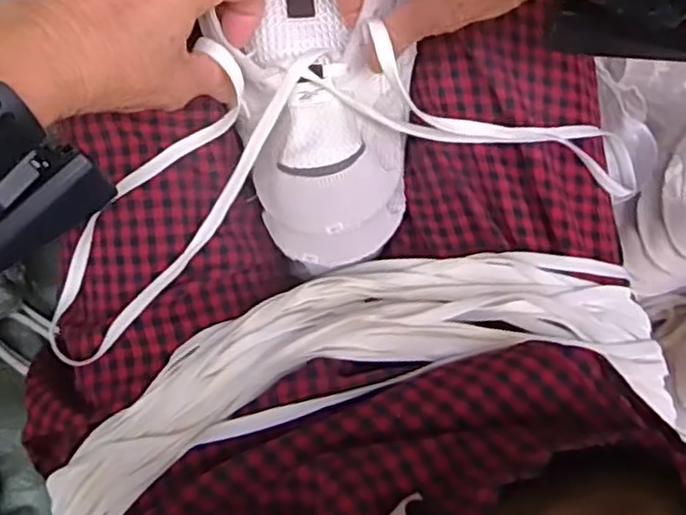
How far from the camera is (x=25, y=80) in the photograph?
0.836 feet

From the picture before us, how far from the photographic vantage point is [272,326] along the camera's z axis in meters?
0.38

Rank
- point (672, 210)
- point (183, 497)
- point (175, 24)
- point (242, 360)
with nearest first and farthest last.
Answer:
point (175, 24) < point (183, 497) < point (242, 360) < point (672, 210)

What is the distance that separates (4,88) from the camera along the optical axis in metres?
0.24

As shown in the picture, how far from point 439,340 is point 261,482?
0.12 m

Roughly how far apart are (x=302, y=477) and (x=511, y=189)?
7.95 inches

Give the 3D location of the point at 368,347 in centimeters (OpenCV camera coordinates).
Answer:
(1.3, 4.7, 36.9)

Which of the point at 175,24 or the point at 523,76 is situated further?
the point at 523,76

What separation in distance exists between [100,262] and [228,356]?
0.323ft

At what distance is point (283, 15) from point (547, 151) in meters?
0.17

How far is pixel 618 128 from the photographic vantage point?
2.419ft

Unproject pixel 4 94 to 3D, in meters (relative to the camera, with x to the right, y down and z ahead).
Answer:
(-0.123, -0.059, 0.245)

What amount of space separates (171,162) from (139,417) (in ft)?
0.46

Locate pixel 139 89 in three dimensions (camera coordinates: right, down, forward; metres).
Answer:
(-0.088, -0.072, 0.292)

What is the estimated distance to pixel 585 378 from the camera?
342mm

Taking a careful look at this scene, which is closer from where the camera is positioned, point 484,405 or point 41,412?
point 484,405

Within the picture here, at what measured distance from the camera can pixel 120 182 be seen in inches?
15.09

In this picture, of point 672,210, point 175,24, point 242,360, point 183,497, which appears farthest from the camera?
point 672,210

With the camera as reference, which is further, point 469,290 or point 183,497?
point 469,290

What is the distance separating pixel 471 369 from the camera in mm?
347

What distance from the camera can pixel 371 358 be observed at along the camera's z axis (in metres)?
0.37

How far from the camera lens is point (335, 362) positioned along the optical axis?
36.5 centimetres

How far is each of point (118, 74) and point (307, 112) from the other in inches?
4.67
